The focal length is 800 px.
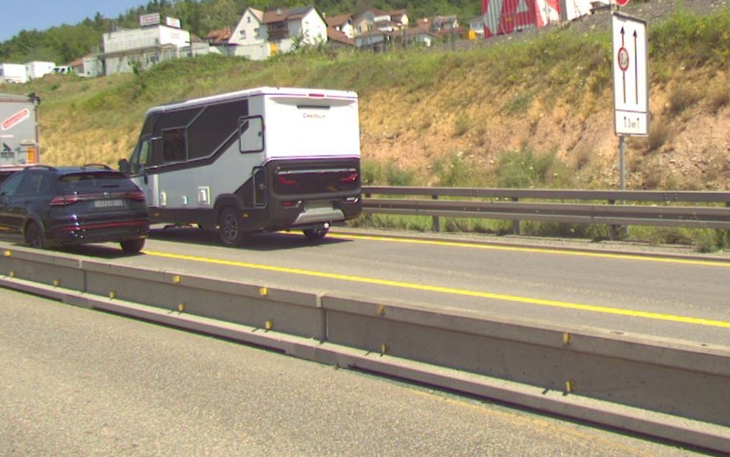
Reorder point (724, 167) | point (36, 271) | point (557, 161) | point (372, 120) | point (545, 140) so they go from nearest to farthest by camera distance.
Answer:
point (36, 271) → point (372, 120) → point (724, 167) → point (557, 161) → point (545, 140)

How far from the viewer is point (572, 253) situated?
12191 mm

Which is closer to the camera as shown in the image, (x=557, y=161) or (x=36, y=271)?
(x=36, y=271)

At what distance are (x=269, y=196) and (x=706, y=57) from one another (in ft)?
39.9

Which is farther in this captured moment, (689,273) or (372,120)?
(372,120)

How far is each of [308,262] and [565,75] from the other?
13.0 meters

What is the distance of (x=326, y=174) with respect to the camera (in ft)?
44.3

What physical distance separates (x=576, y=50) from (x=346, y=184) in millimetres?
12241

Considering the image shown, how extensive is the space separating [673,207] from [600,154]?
4969 mm

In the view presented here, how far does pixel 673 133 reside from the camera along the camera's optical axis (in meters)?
17.6

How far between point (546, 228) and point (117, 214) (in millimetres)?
7070

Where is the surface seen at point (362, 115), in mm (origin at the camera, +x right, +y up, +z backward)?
(-26, 1946, -14144)

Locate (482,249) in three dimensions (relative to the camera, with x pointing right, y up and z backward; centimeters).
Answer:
(197, -34, -1320)

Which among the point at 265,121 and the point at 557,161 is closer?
the point at 265,121

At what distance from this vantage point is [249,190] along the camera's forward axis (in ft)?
46.1

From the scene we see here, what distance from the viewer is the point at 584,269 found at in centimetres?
1046

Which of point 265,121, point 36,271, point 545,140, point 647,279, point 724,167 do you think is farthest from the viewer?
point 545,140

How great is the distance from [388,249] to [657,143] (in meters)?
7.66

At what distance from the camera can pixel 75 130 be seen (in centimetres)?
5434

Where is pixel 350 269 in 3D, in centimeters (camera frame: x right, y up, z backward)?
(-17, -54, -1135)

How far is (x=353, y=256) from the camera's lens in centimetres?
1283

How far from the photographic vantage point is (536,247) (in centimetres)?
1276

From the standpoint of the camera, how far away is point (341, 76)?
33.0 metres
